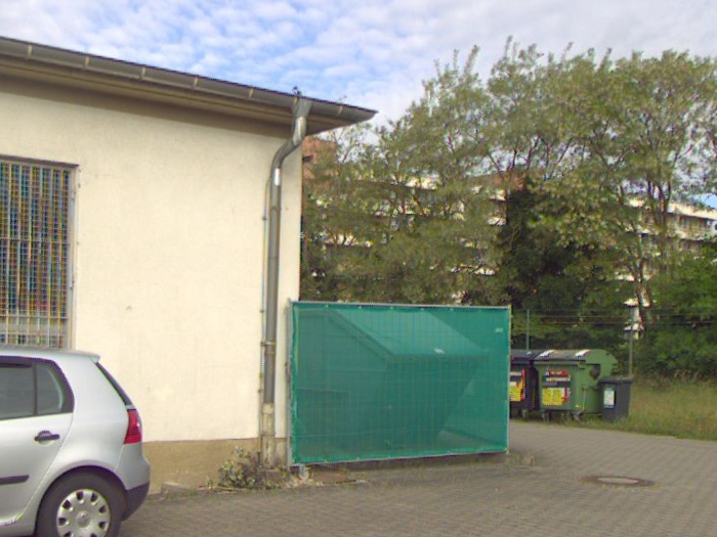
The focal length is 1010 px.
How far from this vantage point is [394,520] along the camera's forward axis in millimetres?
8993

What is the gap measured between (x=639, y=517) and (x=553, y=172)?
29949 millimetres

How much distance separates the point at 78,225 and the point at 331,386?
357 cm

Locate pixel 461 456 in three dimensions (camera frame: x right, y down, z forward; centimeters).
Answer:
(132, 239, 1343)

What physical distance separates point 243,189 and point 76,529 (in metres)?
5.30

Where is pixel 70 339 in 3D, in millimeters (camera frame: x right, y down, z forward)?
(-2911, 674, 9874)

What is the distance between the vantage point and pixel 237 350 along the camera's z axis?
11.2 metres

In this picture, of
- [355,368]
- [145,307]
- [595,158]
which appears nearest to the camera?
[145,307]

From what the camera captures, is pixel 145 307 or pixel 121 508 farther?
pixel 145 307

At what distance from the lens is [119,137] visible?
411 inches

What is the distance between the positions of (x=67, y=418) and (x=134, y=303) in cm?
349

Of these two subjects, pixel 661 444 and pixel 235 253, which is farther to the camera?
pixel 661 444

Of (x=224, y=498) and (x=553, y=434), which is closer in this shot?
(x=224, y=498)

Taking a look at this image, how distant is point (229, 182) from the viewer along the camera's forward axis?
1125 centimetres

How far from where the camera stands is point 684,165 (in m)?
37.7

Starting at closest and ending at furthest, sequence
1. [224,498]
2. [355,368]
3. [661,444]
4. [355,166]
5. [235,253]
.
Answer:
1. [224,498]
2. [235,253]
3. [355,368]
4. [661,444]
5. [355,166]

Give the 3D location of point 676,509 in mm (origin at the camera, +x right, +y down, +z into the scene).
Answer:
(3023, 2260, 10122)

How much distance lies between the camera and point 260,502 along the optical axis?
9.52 m

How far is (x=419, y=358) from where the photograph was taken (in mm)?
12706

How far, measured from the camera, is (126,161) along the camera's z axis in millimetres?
10372

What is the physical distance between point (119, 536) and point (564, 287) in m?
35.3

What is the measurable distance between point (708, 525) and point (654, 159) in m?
30.6

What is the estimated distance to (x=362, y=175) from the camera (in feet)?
161
